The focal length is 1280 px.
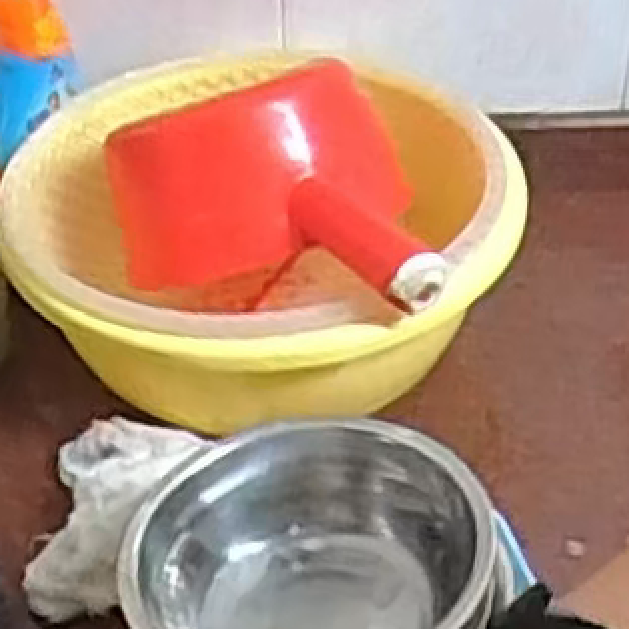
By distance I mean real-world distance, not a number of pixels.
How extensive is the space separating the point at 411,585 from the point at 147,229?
0.985 ft

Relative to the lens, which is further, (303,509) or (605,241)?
(605,241)

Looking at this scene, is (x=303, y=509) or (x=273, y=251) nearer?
(x=303, y=509)

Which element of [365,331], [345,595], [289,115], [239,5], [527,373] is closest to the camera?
[345,595]

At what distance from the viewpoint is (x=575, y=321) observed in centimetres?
89.3

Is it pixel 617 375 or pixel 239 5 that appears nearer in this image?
pixel 617 375

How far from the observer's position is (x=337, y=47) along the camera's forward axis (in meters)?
1.020

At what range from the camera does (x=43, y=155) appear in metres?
0.842

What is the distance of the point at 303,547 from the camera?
0.609 m

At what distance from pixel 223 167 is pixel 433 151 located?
0.180 m

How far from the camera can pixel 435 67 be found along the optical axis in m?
1.049

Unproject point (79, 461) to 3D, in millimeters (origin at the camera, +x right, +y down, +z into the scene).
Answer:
(-140, 88, 760)

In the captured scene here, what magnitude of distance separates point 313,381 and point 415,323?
6.8 cm

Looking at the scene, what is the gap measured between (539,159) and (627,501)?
0.321 meters

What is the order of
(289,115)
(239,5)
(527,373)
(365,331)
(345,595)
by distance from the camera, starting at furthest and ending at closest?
(239,5) → (527,373) → (289,115) → (365,331) → (345,595)

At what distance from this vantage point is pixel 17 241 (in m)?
0.756

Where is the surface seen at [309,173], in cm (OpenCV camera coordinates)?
(-0.3, -8.3, 74.9)

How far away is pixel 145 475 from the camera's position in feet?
2.305

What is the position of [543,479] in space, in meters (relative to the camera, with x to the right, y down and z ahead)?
(0.135, 0.098, 0.768)

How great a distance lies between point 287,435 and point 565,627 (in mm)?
291

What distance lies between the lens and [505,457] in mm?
779

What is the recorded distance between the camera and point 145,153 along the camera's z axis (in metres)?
0.757

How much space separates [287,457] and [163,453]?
0.146 m
